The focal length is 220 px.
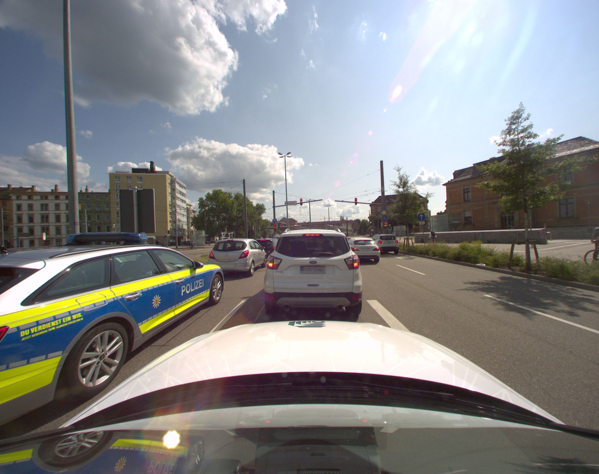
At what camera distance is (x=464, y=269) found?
9716 mm

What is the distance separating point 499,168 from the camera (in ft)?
29.8

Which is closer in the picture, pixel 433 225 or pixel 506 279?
pixel 506 279

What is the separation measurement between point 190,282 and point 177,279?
1.61 feet

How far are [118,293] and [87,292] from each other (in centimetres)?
32

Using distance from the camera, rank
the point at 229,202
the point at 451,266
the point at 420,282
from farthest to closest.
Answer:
1. the point at 229,202
2. the point at 451,266
3. the point at 420,282

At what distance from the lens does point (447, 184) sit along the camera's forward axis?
148 feet

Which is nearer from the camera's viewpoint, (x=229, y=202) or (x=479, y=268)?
(x=479, y=268)

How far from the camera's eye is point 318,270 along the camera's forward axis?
3.72m

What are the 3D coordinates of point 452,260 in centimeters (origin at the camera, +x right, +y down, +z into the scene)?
(794, 130, 1197)

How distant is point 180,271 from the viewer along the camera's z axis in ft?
12.6

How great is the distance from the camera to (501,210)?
9499 millimetres

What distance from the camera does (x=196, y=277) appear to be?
4.25 metres

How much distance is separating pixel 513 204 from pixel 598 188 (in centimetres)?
3512

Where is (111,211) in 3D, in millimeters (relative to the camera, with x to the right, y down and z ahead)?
(-58260, -7198, 67850)

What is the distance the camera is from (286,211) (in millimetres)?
35365

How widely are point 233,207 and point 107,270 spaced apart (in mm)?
79780

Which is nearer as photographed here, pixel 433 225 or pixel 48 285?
pixel 48 285

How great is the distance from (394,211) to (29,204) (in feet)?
317

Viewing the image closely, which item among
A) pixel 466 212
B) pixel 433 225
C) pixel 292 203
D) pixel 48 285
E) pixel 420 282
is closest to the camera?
pixel 48 285

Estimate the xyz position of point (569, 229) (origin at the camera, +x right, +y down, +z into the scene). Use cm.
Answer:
(3033, -66, 2556)

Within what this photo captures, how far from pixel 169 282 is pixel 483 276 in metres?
9.55

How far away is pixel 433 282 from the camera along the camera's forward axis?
7123 millimetres
